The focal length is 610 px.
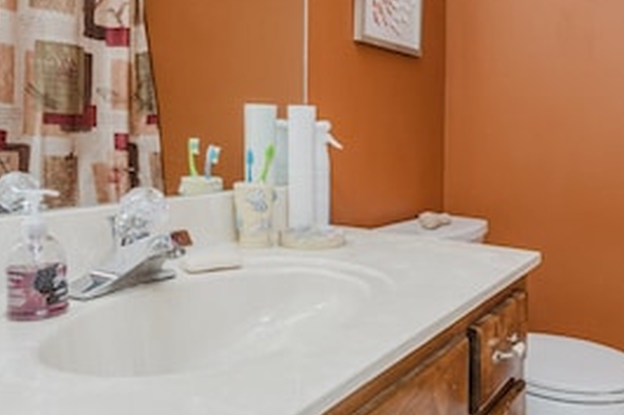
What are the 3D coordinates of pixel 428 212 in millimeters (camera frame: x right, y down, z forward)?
(386, 10, 1953)

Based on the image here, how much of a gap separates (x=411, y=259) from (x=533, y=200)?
0.95m

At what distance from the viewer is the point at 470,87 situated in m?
1.96

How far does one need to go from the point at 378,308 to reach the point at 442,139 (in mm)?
1302

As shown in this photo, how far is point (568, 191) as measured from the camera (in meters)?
1.80

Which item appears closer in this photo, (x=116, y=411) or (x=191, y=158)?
(x=116, y=411)

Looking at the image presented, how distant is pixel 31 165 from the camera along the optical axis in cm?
100

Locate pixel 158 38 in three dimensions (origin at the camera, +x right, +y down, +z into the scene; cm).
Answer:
(-26, -31, 114)

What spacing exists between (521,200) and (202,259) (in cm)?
119

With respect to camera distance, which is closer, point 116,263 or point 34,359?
point 34,359

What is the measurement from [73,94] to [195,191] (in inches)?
11.3

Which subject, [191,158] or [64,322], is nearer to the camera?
[64,322]

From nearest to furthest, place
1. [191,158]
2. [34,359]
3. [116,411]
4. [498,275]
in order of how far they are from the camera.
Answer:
[116,411] → [34,359] → [498,275] → [191,158]

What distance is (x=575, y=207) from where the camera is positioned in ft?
5.90

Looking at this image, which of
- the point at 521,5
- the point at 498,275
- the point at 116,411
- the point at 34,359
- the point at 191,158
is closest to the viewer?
the point at 116,411

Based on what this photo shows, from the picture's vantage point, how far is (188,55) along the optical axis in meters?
1.18

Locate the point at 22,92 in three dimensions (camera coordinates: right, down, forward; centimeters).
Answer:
(-41, -18, 98)

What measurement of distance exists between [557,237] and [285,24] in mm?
1100

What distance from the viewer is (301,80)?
140cm

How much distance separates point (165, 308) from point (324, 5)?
80 cm

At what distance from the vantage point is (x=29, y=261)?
841mm

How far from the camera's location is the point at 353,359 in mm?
662

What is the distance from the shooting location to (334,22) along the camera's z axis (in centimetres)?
146
